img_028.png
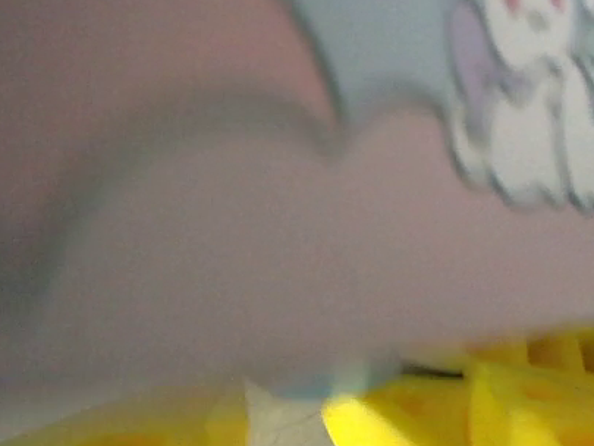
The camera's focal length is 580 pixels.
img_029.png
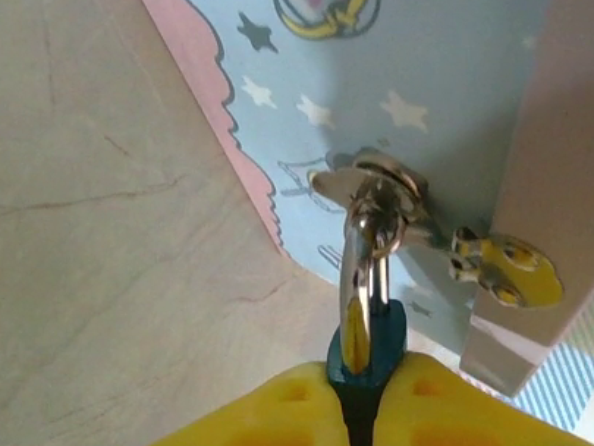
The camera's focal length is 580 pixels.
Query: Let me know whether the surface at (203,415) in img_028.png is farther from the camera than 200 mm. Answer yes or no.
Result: no
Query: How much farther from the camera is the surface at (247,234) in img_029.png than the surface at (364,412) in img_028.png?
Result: 39 mm
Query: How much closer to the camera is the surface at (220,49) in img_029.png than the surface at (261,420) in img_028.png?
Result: 71 mm
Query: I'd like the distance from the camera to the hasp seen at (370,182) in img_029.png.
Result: 79 mm
